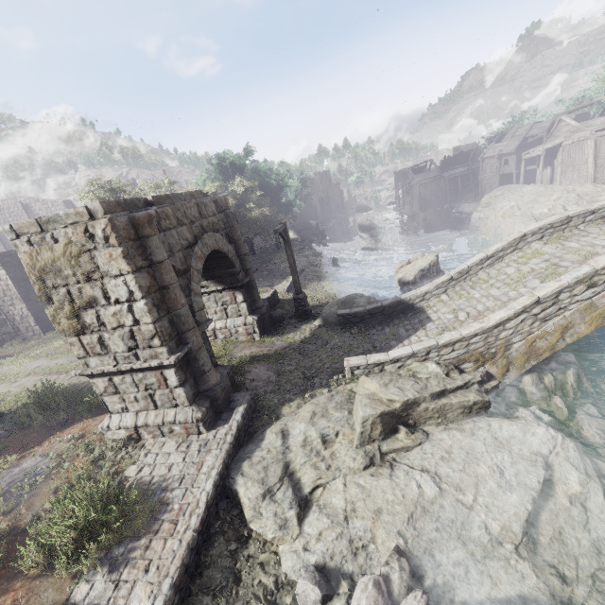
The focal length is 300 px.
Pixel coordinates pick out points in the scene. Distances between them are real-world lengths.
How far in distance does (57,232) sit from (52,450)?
6244mm

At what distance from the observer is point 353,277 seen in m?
25.2

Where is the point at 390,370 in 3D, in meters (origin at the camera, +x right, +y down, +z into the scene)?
(2.73, 2.09, 9.34)

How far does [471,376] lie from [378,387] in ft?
9.19

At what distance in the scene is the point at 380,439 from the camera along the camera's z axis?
7.48 meters

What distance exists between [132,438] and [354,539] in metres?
6.36

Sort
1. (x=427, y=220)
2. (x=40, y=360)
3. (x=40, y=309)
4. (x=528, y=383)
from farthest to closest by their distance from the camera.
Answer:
(x=427, y=220) > (x=40, y=309) > (x=40, y=360) > (x=528, y=383)

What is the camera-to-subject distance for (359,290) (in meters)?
21.0

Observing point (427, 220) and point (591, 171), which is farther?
point (427, 220)

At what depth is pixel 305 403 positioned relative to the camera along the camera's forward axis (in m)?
9.23

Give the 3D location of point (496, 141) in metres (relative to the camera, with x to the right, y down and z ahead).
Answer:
(30.99, -25.71, 48.25)

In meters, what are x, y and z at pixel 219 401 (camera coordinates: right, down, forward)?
(-2.35, 2.80, 8.58)

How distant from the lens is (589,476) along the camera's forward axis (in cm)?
672

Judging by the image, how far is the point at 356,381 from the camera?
942 centimetres

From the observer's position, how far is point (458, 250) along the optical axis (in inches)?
1155

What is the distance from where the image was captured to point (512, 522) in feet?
19.5

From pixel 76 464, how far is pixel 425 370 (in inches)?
385

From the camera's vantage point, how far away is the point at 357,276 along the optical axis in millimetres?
25641

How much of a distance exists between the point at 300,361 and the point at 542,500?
24.3ft

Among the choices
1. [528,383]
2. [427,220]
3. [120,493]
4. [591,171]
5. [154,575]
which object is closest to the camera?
[154,575]

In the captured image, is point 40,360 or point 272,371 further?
point 40,360

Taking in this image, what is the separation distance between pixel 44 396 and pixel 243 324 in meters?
7.59
